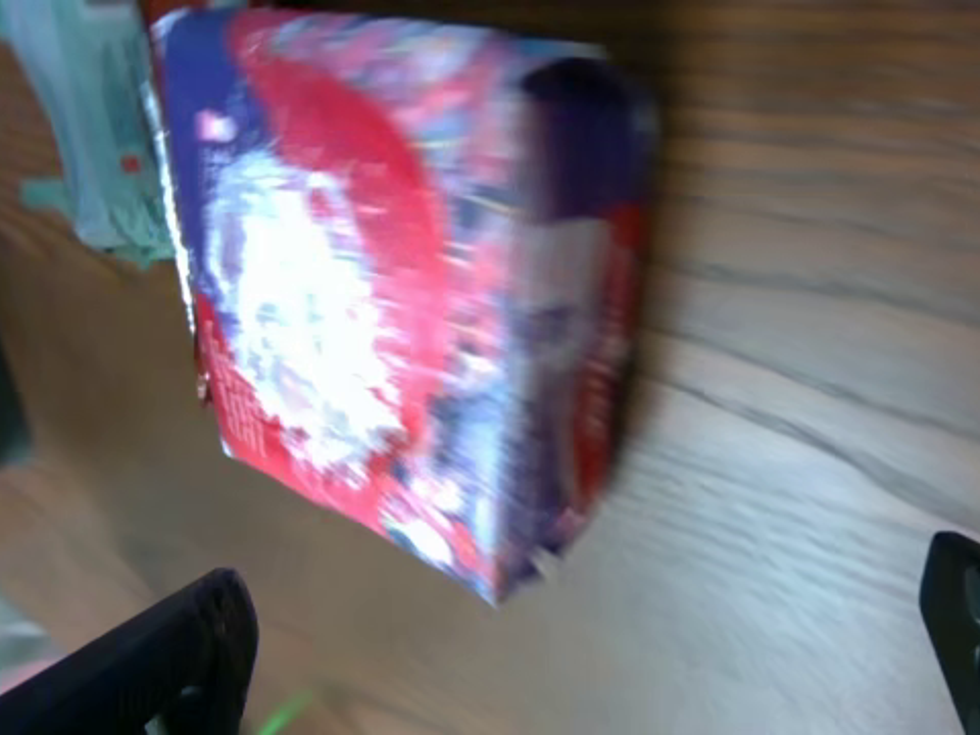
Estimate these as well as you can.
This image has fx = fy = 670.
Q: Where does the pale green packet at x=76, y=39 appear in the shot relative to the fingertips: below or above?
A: above
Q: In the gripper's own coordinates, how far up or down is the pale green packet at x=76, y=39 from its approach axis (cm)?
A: up: 8 cm
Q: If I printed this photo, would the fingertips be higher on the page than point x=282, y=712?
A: yes
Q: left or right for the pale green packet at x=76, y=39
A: left
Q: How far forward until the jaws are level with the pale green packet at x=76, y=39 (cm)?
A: 15 cm
